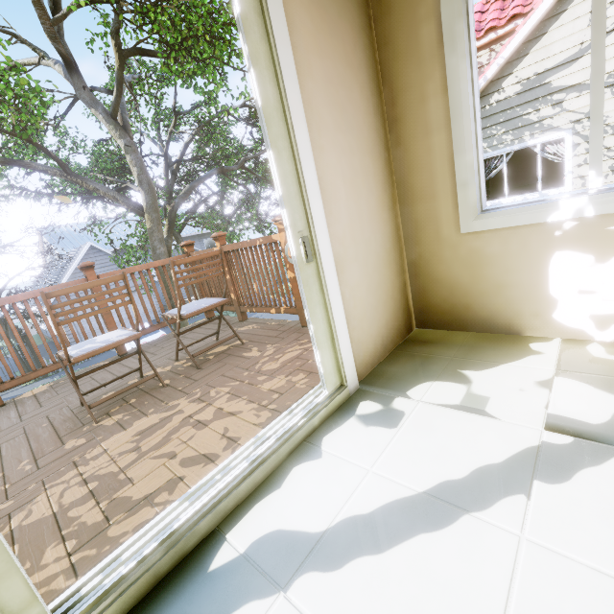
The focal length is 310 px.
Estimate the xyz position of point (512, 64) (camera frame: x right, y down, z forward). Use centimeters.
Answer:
(500, -589, 746)

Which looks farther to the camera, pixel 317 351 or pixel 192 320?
pixel 192 320

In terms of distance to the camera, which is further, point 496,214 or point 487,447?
point 496,214

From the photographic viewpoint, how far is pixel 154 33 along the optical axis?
717 centimetres

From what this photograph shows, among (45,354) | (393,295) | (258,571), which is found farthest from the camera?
(45,354)

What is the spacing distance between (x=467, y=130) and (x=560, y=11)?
28.3ft

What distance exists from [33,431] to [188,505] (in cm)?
185

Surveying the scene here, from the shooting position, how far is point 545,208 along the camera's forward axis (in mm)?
1681

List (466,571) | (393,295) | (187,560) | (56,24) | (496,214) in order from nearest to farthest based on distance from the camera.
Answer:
(466,571) → (187,560) → (496,214) → (393,295) → (56,24)

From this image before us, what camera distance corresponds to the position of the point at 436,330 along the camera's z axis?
2.33 m

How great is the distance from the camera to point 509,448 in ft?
3.86

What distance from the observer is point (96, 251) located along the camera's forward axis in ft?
65.9

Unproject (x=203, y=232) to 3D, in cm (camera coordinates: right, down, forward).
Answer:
(-1124, -811, 3347)

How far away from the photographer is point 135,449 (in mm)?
1720

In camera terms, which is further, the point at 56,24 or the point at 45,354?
the point at 45,354

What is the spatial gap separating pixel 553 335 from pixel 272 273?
2340 millimetres

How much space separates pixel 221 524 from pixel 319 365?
2.59ft

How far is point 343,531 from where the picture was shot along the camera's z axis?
1.01 m

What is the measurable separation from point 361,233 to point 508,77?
29.7ft

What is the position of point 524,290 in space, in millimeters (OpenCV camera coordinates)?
(1333, -103, 1883)

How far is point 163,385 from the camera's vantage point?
245cm

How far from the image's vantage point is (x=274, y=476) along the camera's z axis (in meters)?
1.31

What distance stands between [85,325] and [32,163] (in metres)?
14.7
